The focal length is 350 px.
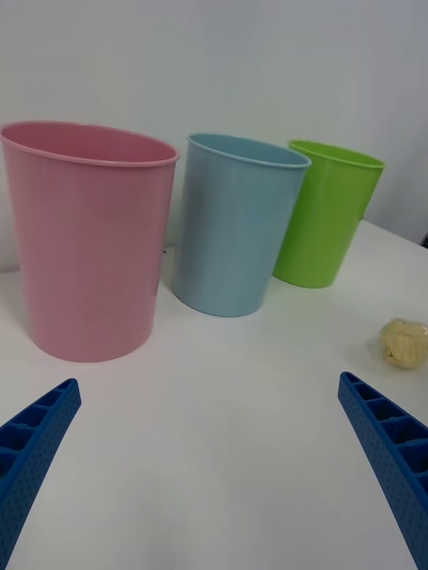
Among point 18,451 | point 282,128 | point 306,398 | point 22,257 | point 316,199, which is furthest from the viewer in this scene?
point 282,128

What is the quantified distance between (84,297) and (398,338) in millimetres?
381

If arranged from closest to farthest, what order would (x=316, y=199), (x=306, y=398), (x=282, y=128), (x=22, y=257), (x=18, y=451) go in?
(x=18, y=451), (x=22, y=257), (x=306, y=398), (x=316, y=199), (x=282, y=128)

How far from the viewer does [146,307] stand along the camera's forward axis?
0.380 metres

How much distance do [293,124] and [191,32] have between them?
0.975 ft

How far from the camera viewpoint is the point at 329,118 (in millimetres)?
765

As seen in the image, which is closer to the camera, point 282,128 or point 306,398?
point 306,398

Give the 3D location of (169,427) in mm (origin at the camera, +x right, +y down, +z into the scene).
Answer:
(-40, 130, 325)

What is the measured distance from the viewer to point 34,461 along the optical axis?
0.105m

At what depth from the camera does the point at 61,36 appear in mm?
378

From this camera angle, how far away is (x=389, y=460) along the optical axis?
0.110 metres

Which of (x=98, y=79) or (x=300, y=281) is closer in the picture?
(x=98, y=79)

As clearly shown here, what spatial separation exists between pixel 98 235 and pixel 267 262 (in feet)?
0.811

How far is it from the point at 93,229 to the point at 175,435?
197 mm

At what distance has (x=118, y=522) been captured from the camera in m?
0.250

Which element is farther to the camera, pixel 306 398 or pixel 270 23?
pixel 270 23

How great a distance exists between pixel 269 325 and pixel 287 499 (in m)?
0.239

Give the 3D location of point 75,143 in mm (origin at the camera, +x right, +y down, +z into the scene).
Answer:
(-142, -149, 361)

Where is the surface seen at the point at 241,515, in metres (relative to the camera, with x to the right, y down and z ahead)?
(0.023, 0.183, 0.278)

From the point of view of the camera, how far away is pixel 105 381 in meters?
0.348

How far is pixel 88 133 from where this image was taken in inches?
14.35

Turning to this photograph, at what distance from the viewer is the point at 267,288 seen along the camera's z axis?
58.9 cm

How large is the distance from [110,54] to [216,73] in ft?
0.571
